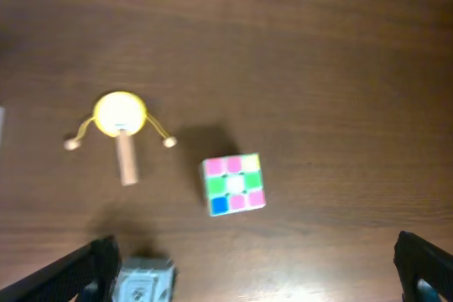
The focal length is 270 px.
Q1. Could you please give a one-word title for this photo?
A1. Toys

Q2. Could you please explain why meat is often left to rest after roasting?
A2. Resting lets the meat hold on to more of its juices when it is sliced.

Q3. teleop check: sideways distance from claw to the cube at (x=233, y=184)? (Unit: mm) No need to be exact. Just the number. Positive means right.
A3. -18

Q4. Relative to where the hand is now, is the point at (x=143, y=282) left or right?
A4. left

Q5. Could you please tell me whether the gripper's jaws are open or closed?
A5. The gripper's jaws are open.

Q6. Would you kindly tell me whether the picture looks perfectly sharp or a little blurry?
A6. The picture looks a little blurry.

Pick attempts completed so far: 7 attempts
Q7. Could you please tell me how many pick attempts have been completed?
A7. So far, 7 pick attempts have been completed.

